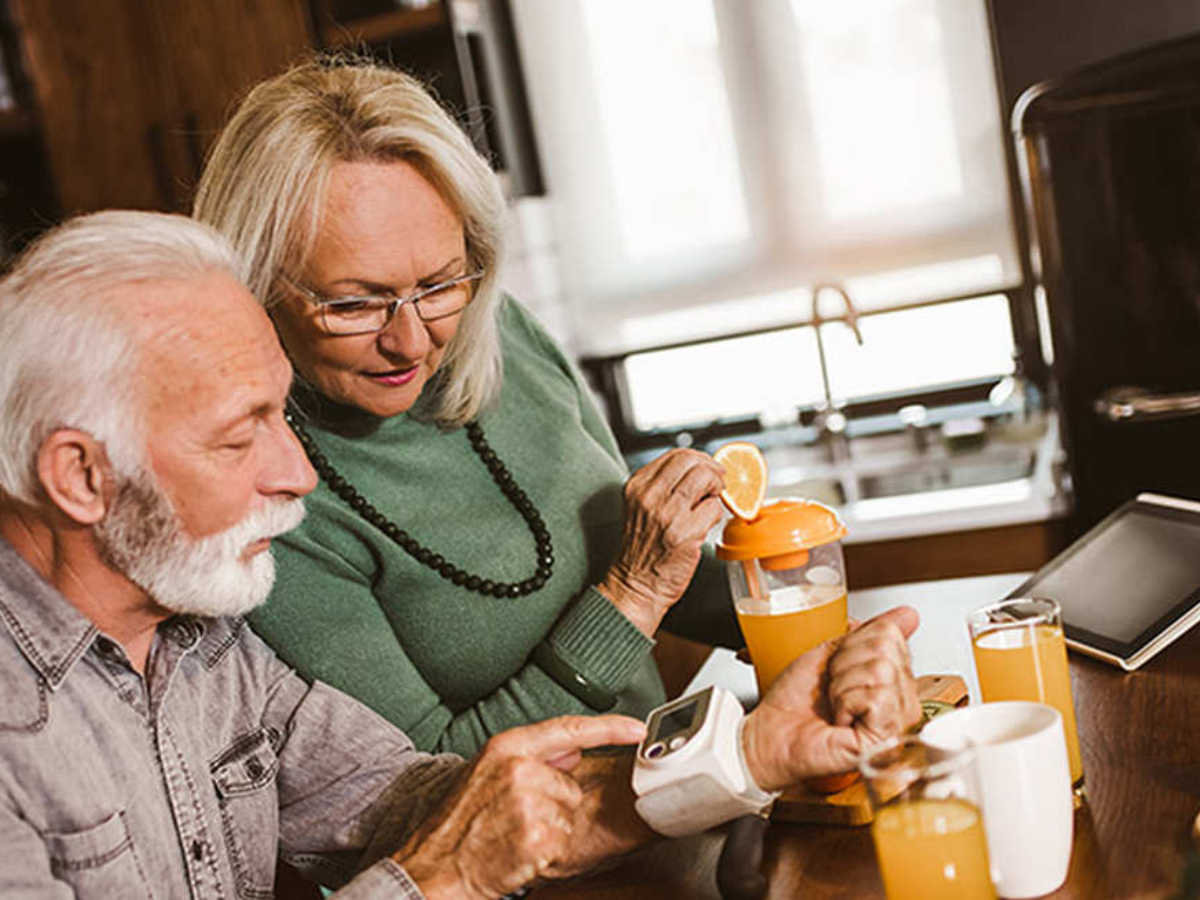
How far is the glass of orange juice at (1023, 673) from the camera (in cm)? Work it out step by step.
Edge pixels: (1044, 598), (1077, 797)
True size ≈ 17.4 cm
Size in the image = sqrt((1077 - 1044)^2 + (797 - 598)^2) = 202 px
Focal length ≈ 1410 px
Depth = focal length * true size / size in the image = 1410 * 17.4 / 202 = 121.5 cm
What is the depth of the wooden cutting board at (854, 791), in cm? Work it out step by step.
Edge pixels: (796, 824), (963, 679)
True size ≈ 19.2 cm
Size in the image = sqrt((963 - 796)^2 + (824 - 679)^2) = 221 px
Depth = focal length * true size / size in the image = 1410 * 19.2 / 221 = 122.5 cm
